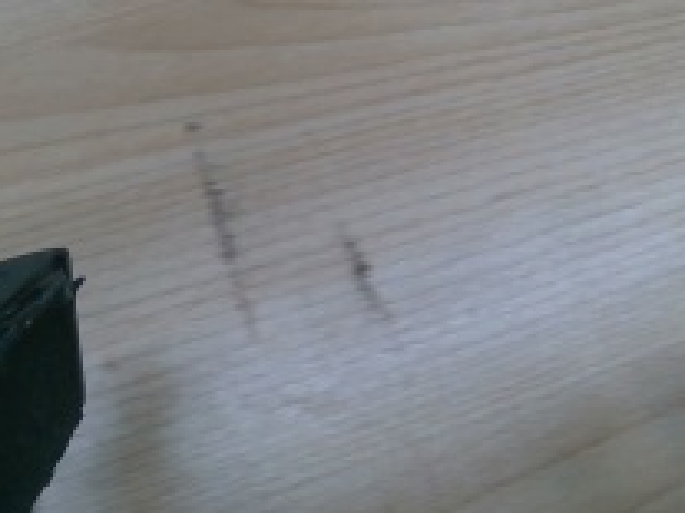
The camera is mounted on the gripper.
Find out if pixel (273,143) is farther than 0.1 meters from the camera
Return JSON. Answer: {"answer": true}
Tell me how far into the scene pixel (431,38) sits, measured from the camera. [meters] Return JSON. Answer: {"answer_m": 0.146}
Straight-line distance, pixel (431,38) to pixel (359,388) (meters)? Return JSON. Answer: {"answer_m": 0.073}
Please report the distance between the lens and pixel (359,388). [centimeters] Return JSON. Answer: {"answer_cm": 12.0}
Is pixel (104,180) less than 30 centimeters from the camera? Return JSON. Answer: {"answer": true}
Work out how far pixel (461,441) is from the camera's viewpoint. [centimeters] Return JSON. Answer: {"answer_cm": 11.8}
